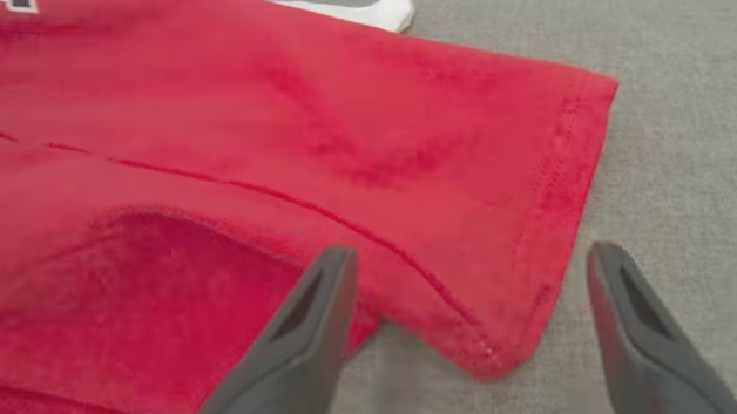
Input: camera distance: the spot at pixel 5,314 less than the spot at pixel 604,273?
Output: no
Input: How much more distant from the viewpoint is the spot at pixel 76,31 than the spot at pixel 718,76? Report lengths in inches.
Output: 1.8 inches
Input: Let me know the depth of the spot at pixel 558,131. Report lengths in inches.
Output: 8.3 inches
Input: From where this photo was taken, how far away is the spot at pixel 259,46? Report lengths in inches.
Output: 9.8 inches
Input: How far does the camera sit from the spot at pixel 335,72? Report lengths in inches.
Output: 9.4 inches
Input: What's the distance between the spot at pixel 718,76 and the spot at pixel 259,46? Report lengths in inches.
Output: 7.6 inches
